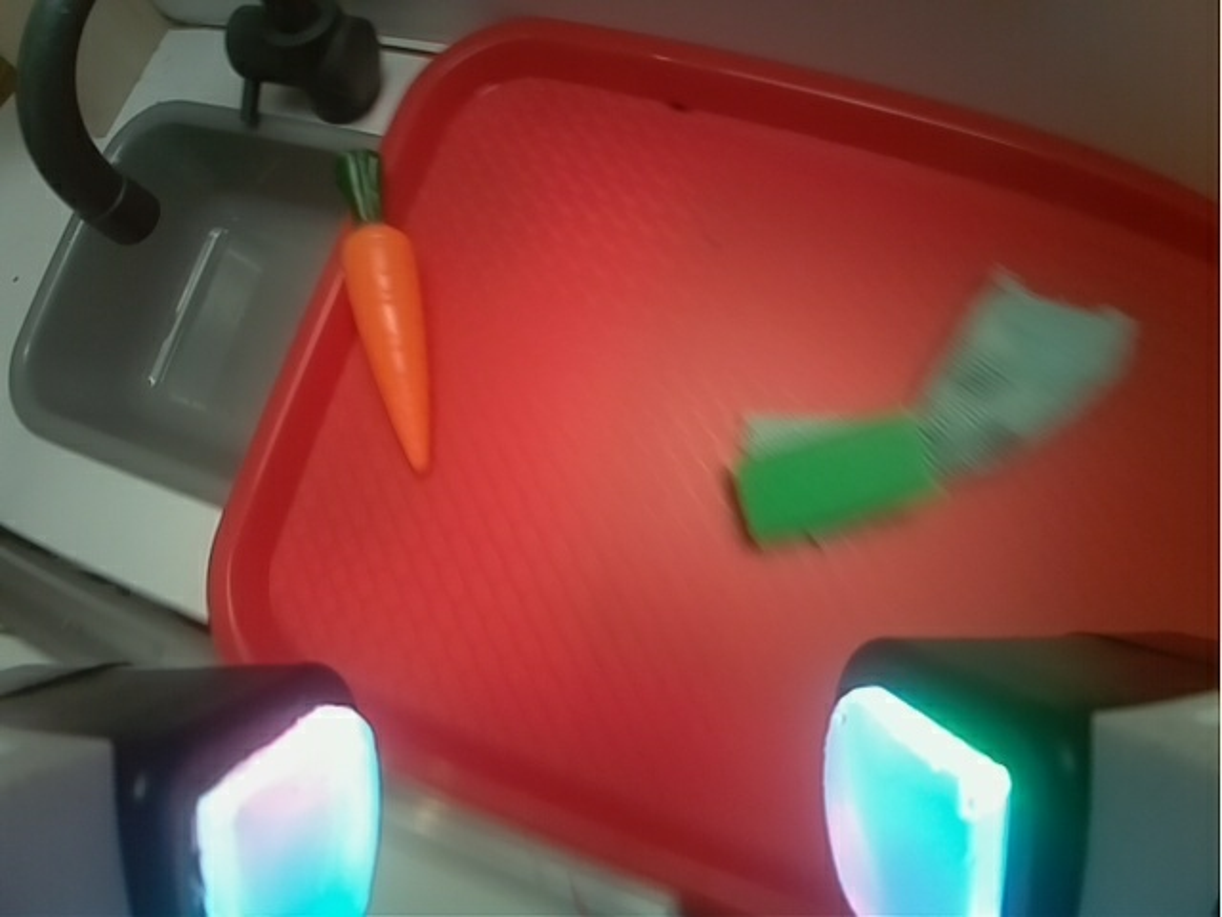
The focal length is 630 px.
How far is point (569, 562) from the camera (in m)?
0.248
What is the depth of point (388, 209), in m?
0.273
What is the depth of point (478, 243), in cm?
27.4
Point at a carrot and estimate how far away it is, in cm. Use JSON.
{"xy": [379, 258], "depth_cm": 25.7}
